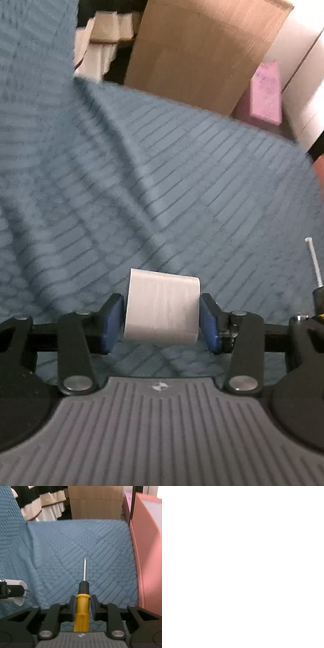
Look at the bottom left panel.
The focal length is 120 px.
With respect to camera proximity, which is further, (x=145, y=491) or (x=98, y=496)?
(x=145, y=491)

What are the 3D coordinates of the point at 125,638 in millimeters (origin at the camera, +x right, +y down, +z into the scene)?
(22, 36, 51)

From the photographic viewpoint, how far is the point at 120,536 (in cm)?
30.8

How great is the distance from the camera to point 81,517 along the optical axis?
0.972 meters

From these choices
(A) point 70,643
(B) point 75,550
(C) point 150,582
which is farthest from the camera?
(B) point 75,550

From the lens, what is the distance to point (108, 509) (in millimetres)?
872

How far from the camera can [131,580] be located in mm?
221

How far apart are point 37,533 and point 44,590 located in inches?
8.42

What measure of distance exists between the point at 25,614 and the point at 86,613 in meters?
0.061

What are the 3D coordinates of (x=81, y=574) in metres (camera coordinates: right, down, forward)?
(0.002, 0.014, 0.248)

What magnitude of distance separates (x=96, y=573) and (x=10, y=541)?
28.9 centimetres

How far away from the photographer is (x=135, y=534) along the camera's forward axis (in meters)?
0.270

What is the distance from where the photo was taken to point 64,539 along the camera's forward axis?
326 millimetres

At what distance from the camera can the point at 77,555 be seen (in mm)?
282

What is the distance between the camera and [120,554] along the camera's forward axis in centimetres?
26.7

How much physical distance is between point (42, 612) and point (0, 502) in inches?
14.90

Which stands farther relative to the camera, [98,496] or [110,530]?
[98,496]

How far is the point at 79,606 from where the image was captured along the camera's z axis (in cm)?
12.2

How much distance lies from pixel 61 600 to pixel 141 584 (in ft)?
0.465

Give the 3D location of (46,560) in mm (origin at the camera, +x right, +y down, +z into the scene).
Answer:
(-83, -16, 284)

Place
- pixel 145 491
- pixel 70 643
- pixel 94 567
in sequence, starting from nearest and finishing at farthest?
pixel 70 643 → pixel 94 567 → pixel 145 491

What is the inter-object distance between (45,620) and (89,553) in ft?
0.749

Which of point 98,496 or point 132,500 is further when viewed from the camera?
point 98,496
